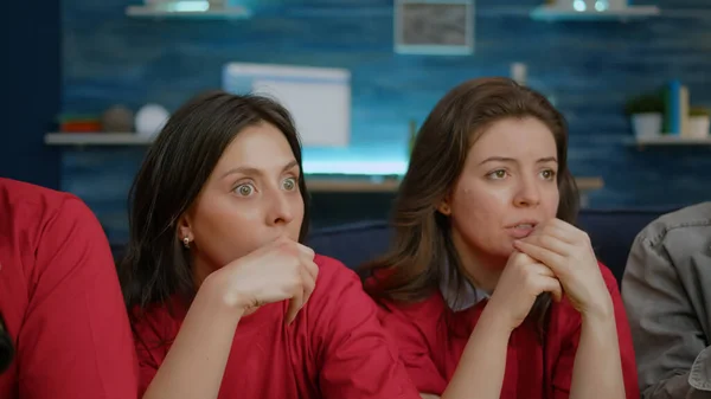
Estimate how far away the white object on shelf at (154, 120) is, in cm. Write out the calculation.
Edge pixels: (134, 117), (169, 117)
Real size ≈ 22.6 cm
Apparent size = 169 − 134 = 35 px
Focal length ≈ 770 px
Distance from the camera = focal length × real size / apparent size = 770 × 22.6 / 35 = 497.2 cm
